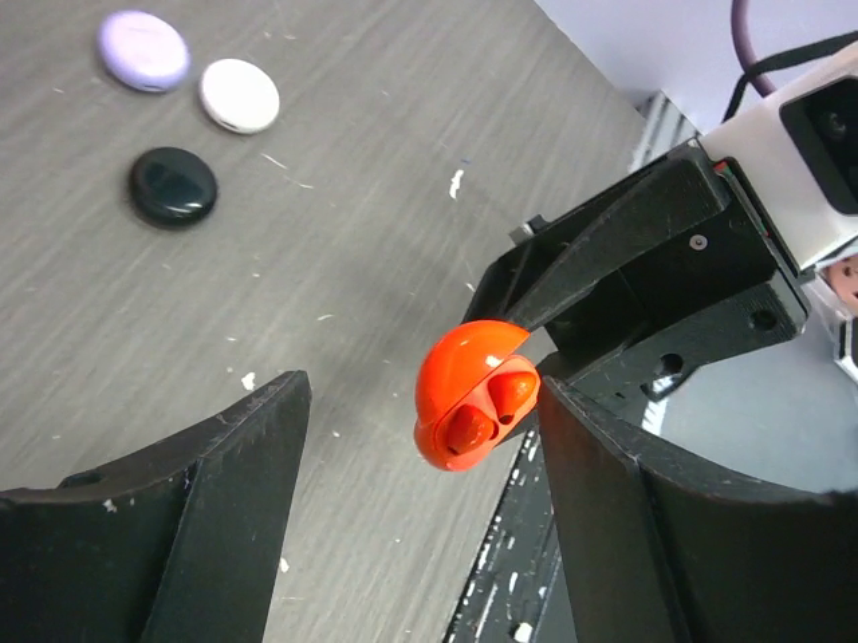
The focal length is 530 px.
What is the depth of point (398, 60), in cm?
44.2
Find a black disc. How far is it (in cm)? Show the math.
Location: (174, 186)
Edges: (173, 148), (173, 228)
Size in the image = 228 - 148 = 80 px
Actual size: about 4.7 cm
Depth = focal length * actual size / size in the image = 530 * 4.7 / 80 = 31.1 cm
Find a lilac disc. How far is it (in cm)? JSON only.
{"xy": [144, 52], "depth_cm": 31.3}
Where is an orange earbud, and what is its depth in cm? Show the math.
Location: (475, 355)
Edges: (417, 444), (528, 333)
Size in the image = sqrt((528 - 417)^2 + (444 - 333)^2) = 157 px
Actual size: about 5.0 cm
Depth = focal length * actual size / size in the image = 530 * 5.0 / 157 = 16.9 cm
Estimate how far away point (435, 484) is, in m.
0.35
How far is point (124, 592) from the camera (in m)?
0.06
